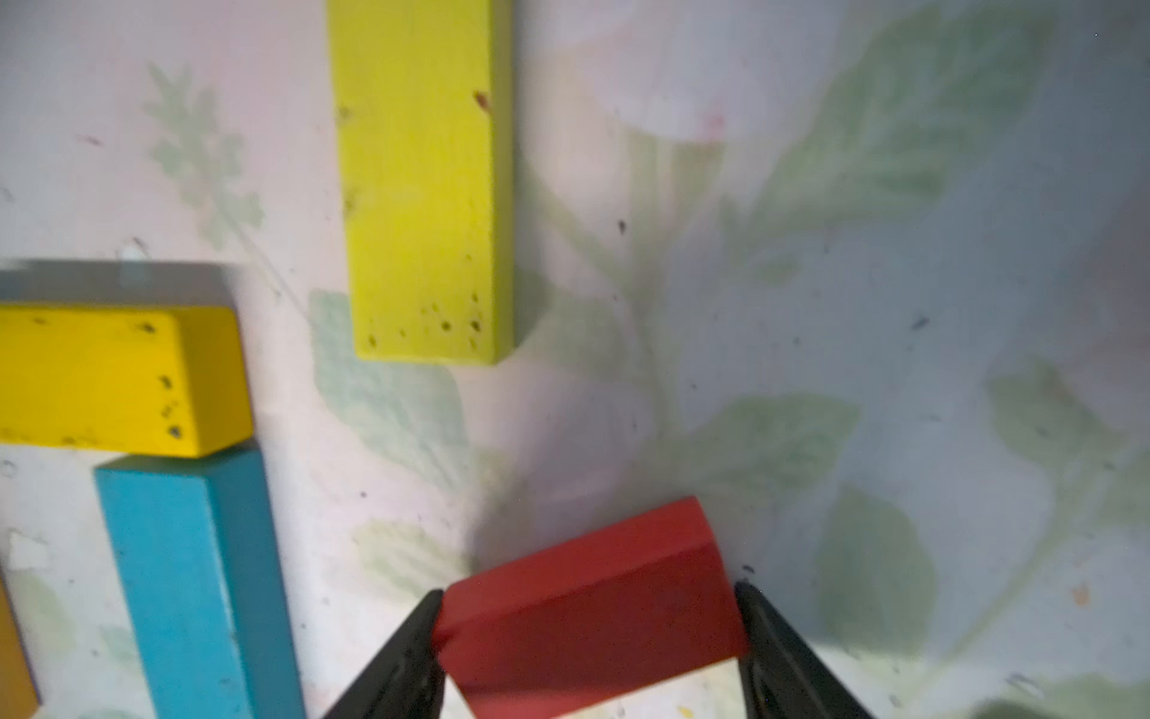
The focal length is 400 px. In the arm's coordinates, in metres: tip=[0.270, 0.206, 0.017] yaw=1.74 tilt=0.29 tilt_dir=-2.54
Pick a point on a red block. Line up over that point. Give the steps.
Red block: pixel (592, 622)
Going straight down, the gripper lands at: (578, 598)
Gap right in the picture ≈ 0.004 m
Gap up in the picture ≈ 0.006 m (measured in the arm's xy plane; from this camera angle, the point appears below the landing spot)
Picture right, in the arm's axes = (cos(yaw), sin(yaw)) = (cos(1.74), sin(1.74)) = (-0.168, 0.986)
Picture up, in the arm's axes = (-sin(yaw), cos(yaw)) = (-0.986, -0.168)
Move = gap right × picture right + gap up × picture up = 0.004 × (-0.168, 0.986) + 0.006 × (-0.986, -0.168) = (-0.007, 0.003) m
Target = tip + move = (0.270, 0.206) + (-0.007, 0.003) = (0.263, 0.209) m
Distance to move = √((-0.007)² + 0.003²) = 0.008 m
Lined up before moving (within 0.02 m)? 0.008 < 0.02, so yes
